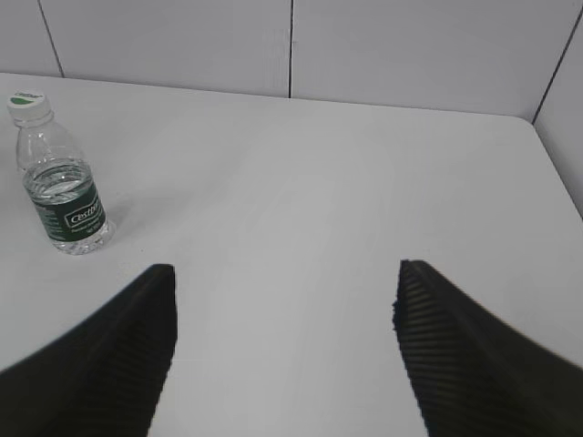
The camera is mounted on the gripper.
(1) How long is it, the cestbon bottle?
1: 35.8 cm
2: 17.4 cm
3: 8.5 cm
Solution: 2: 17.4 cm
